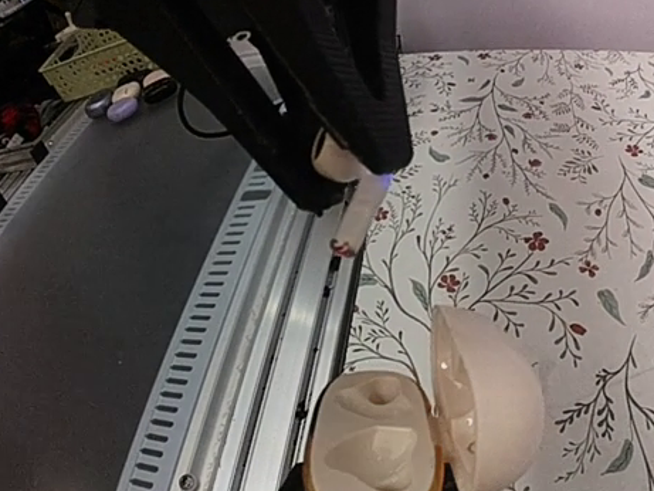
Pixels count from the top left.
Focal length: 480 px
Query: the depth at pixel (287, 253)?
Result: about 387mm
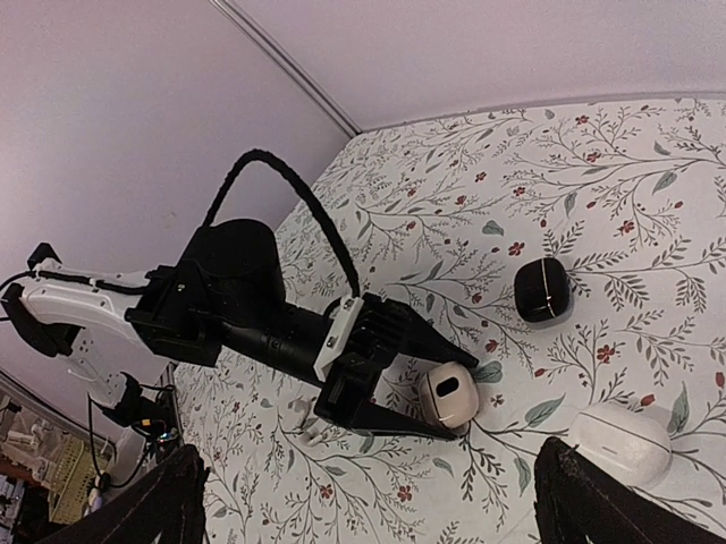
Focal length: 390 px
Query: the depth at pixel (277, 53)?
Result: about 796mm
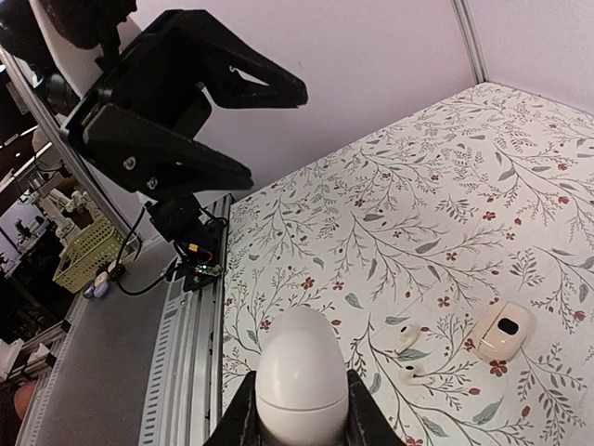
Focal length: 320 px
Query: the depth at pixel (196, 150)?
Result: about 124mm
